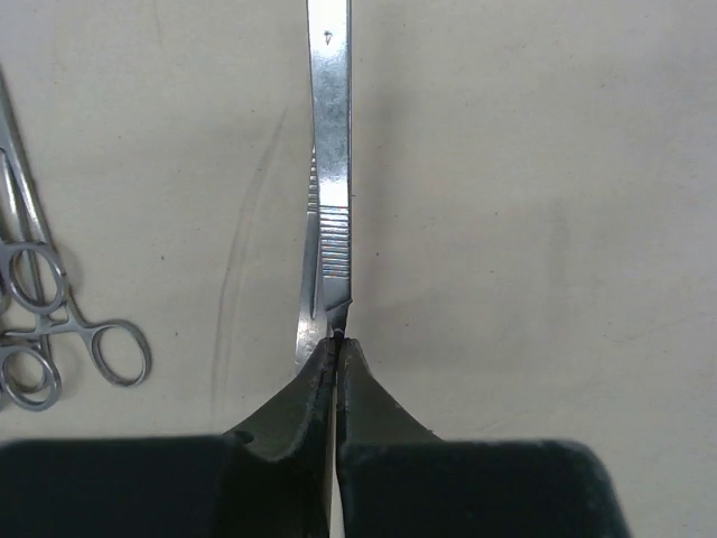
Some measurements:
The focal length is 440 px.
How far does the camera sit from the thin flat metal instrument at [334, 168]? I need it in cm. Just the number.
11.9

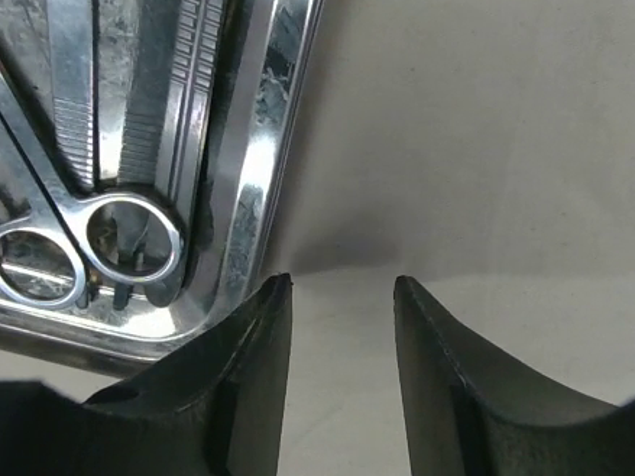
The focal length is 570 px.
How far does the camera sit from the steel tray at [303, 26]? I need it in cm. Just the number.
12.4

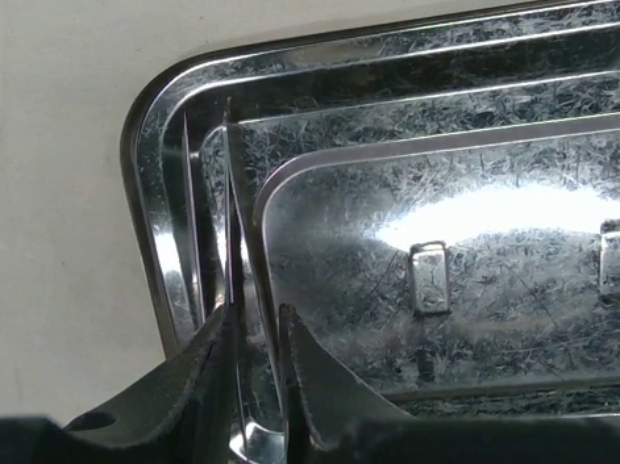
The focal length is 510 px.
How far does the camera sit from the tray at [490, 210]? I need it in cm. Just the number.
16.5

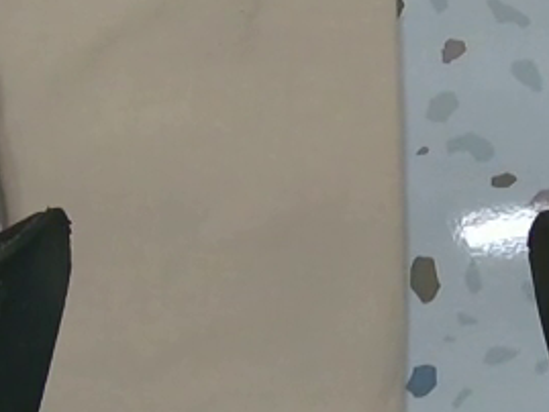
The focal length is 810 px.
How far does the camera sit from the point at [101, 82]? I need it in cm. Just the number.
34.3

